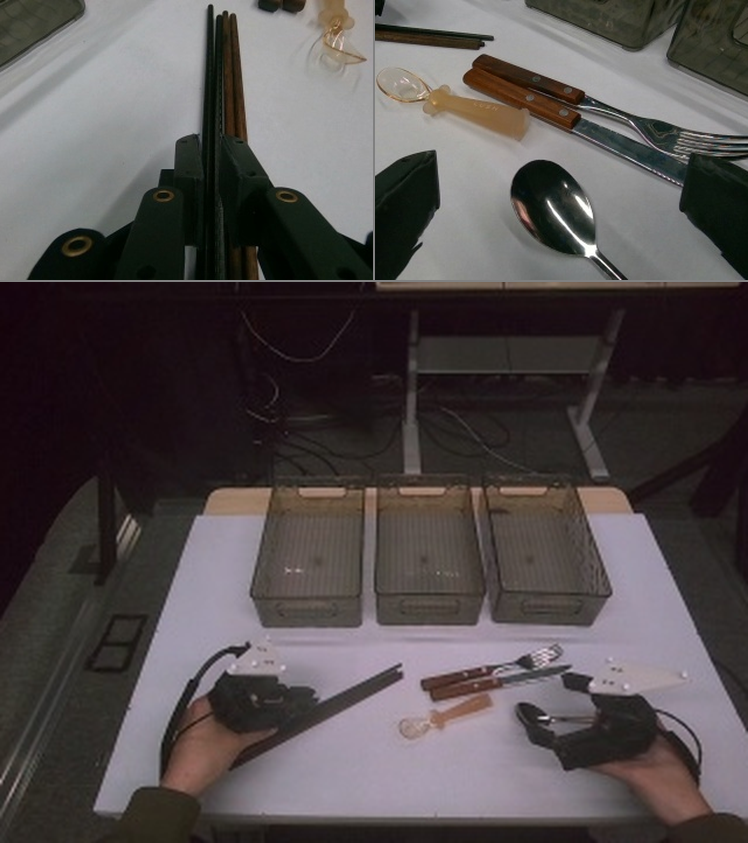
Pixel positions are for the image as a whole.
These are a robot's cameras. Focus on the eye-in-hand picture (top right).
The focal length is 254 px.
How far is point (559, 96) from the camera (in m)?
0.17
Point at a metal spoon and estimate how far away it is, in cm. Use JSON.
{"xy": [554, 211], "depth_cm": 12.0}
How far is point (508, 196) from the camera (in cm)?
14.1
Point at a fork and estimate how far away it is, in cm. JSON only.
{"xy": [612, 110], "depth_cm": 16.8}
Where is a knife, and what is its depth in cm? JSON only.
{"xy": [561, 115], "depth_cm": 16.4}
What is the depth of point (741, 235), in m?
0.07
